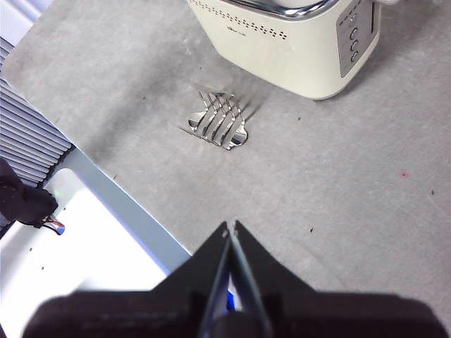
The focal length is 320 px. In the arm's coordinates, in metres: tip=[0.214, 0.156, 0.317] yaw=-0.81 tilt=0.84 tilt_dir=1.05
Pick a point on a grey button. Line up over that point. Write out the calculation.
Grey button: pixel (354, 32)
Going straight down, the gripper lands at: (306, 292)
Gap right in the image ≈ 0.089 m
Gap up in the image ≈ 0.269 m
Image right, in the arm's axes = (cos(yaw), sin(yaw)) = (cos(-0.81), sin(-0.81)) = (0.689, -0.724)
Image up, in the arm's axes = (-sin(yaw), cos(yaw)) = (0.724, 0.689)
Move = gap right × image right + gap up × image up = 0.089 × (0.689, -0.724) + 0.269 × (0.724, 0.689) = (0.256, 0.121) m
New position = tip + move = (0.214, 0.156) + (0.256, 0.121) = (0.470, 0.277) m
Length of the move = √(0.256² + 0.121²) = 0.283 m
Lined up already (within 0.02 m)? 0.283 ≥ 0.02, so no
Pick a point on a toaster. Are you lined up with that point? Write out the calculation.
Toaster: pixel (306, 46)
Going straight down, the gripper lands at: (306, 292)
Gap right in the image ≈ 0.034 m
Gap up in the image ≈ 0.243 m
Image right, in the arm's axes = (cos(yaw), sin(yaw)) = (cos(-0.81), sin(-0.81)) = (0.689, -0.724)
Image up, in the arm's axes = (-sin(yaw), cos(yaw)) = (0.724, 0.689)
Move = gap right × image right + gap up × image up = 0.034 × (0.689, -0.724) + 0.243 × (0.724, 0.689) = (0.199, 0.143) m
New position = tip + move = (0.214, 0.156) + (0.199, 0.143) = (0.413, 0.299) m
Length of the move = √(0.199² + 0.143²) = 0.245 m
Lined up (within 0.02 m)? 0.245 ≥ 0.02, so no
